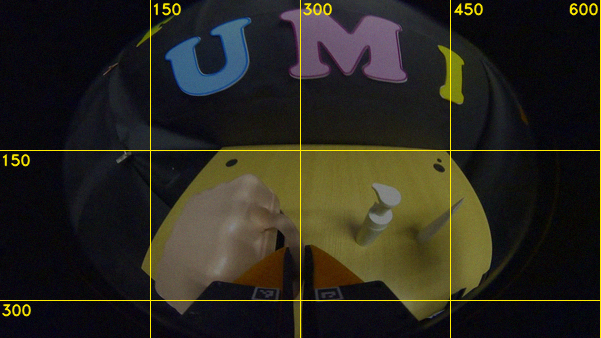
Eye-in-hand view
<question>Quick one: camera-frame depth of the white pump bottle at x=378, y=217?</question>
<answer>22.6cm</answer>
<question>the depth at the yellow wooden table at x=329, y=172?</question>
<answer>51.2cm</answer>
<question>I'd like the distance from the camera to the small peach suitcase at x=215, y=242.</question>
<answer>12.8cm</answer>
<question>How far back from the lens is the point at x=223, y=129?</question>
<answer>58.2cm</answer>
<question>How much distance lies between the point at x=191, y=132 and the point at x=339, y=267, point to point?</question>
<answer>77.0cm</answer>
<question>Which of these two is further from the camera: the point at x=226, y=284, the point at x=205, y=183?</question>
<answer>the point at x=205, y=183</answer>
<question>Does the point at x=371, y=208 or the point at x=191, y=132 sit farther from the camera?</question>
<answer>the point at x=191, y=132</answer>
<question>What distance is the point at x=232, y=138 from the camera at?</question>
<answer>62.1cm</answer>
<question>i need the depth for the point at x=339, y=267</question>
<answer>9.3cm</answer>
